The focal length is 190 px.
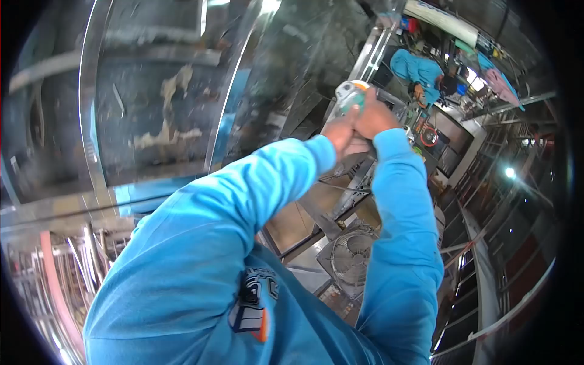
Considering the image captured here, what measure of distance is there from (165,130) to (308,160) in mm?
252

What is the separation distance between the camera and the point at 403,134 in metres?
0.27

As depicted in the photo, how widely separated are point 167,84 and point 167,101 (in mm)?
28

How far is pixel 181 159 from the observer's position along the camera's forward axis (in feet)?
1.07

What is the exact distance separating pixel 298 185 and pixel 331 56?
1.36 metres

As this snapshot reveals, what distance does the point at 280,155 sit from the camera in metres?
0.32

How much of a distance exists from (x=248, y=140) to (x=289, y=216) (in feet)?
5.23

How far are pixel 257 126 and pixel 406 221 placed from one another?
35.1cm

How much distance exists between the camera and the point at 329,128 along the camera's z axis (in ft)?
1.14

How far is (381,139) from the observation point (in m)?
0.30

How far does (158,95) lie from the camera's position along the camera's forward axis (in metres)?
0.22

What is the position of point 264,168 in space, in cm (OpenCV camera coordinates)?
(-2.5, -1.1, 28.5)

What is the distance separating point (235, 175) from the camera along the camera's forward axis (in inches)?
10.29

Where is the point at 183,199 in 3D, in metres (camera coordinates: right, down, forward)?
(-0.118, 0.030, 0.204)

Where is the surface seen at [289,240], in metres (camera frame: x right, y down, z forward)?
(0.077, 0.647, 1.781)

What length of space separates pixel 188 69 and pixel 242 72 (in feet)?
0.29

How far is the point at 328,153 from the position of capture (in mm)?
340

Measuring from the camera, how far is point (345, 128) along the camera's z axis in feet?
1.14
